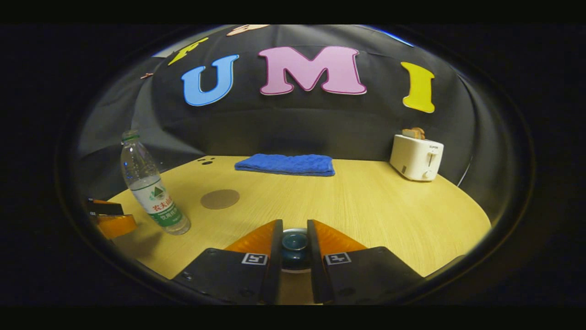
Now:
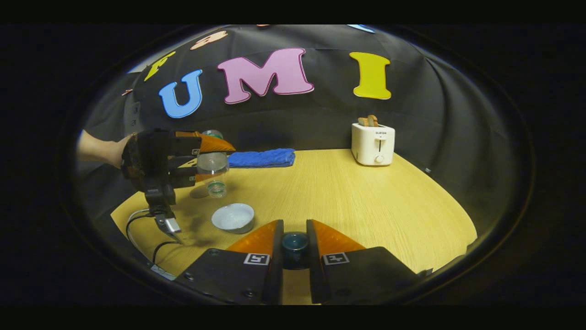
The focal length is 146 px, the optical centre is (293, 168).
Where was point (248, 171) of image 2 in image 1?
[281, 177]
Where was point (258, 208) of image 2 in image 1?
hidden
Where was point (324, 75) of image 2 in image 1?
[376, 79]
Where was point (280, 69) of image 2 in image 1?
[332, 65]
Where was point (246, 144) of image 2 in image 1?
[274, 145]
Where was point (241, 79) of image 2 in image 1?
[285, 69]
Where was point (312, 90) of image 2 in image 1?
[364, 93]
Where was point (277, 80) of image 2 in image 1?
[327, 76]
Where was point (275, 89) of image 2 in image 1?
[324, 85]
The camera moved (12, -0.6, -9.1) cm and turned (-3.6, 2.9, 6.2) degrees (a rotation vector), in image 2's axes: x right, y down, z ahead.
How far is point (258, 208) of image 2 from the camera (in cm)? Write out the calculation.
In image 1: hidden, so can't triangulate
Estimated depth ≈ 33.4 cm
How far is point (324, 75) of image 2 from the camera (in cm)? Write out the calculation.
In image 1: (376, 79)
Lens distortion: too large to triangulate
Estimated depth ≈ 47.0 cm
